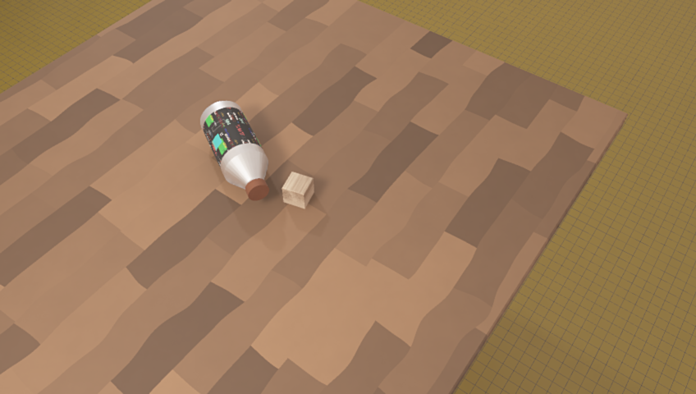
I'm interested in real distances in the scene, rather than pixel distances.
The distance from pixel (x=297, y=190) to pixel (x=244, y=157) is 3 inches.
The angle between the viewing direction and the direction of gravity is 39°.
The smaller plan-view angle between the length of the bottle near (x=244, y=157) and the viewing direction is 26°.
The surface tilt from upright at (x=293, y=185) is 89°.
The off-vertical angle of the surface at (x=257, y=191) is 1°.
